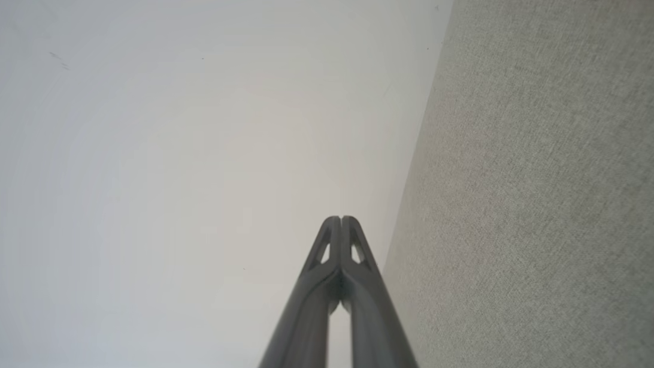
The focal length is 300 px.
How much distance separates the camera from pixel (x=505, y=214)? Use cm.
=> The camera is 18.3cm from pixel (x=505, y=214).
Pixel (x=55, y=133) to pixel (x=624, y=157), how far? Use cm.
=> Best guess: 71.1cm.
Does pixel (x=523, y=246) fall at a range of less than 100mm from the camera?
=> No
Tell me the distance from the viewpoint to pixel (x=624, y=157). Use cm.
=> 11.6cm, roughly.
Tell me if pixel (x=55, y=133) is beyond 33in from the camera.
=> No
